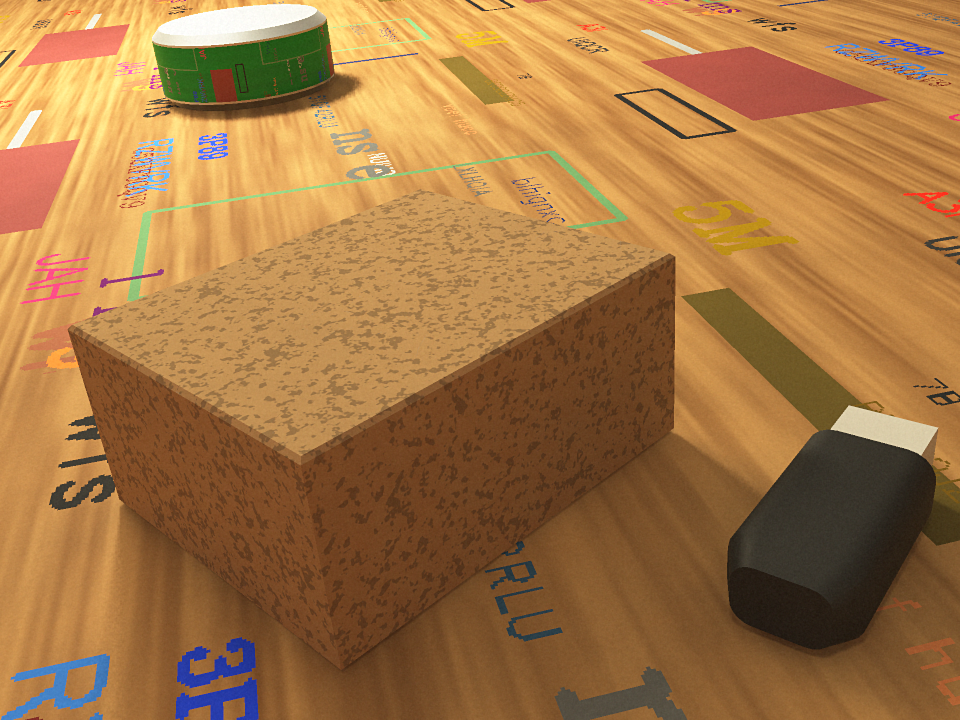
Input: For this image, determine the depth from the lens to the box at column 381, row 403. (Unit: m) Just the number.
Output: 0.150
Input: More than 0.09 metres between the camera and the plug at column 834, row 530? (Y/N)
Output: Y
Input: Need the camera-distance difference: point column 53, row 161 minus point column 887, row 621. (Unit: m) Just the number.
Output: 0.272
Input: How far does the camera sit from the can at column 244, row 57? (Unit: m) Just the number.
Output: 0.468
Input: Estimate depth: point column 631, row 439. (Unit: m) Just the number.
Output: 0.198
